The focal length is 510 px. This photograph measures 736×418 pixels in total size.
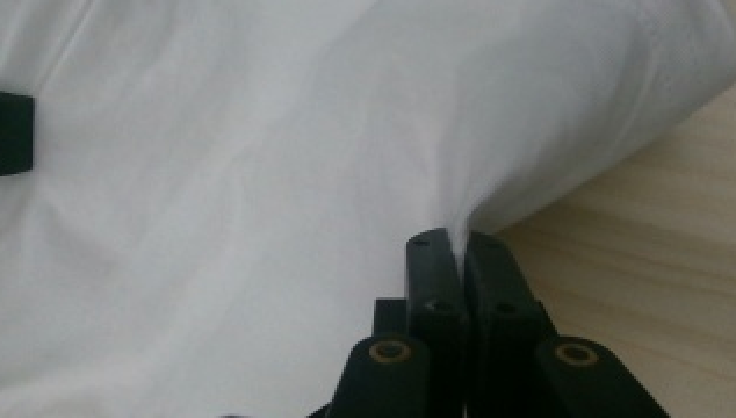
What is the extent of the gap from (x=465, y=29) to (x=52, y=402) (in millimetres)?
167

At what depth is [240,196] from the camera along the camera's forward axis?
0.157 meters

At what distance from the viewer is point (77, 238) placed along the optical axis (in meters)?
0.167

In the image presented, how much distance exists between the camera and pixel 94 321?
6.53 inches

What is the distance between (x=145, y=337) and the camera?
0.520ft

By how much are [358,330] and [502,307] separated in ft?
0.167

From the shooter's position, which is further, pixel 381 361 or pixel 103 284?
pixel 103 284

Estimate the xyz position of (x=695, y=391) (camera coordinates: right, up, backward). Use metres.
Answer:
(0.085, -0.047, -0.122)

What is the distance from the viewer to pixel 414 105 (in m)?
0.116

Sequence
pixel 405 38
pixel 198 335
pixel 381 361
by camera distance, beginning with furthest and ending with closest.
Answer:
pixel 198 335, pixel 405 38, pixel 381 361

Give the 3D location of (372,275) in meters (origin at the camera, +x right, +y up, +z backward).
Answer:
(0.001, -0.016, -0.118)

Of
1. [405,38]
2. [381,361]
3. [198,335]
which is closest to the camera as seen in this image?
[381,361]

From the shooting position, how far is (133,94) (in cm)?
15.9

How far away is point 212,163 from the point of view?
16.5 centimetres

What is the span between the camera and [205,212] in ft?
0.529

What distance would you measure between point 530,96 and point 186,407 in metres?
0.122

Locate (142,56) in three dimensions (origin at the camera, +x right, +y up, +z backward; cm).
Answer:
(-6.7, 4.5, -15.7)

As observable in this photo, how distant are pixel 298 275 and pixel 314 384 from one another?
0.096 ft

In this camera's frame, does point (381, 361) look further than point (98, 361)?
No

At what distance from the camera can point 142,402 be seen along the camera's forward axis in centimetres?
15.0

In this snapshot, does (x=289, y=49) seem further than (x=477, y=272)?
Yes
